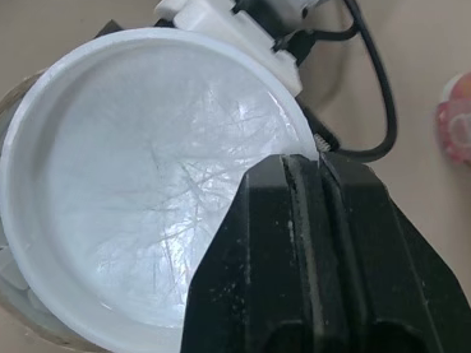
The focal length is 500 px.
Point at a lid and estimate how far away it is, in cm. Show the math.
Position in the image: (138, 199)
Edge pixels: (46, 305), (228, 45)
Size in pixels = √((228 - 46)² + (305 - 45)²) = 317 px
Real size ≈ 6.3 cm
Distance from the camera = focal length · real size / size in pixels = 500 · 6.3 / 317 = 9.9 cm
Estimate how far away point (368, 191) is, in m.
0.074
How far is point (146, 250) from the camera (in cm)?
10.6
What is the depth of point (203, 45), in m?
0.104
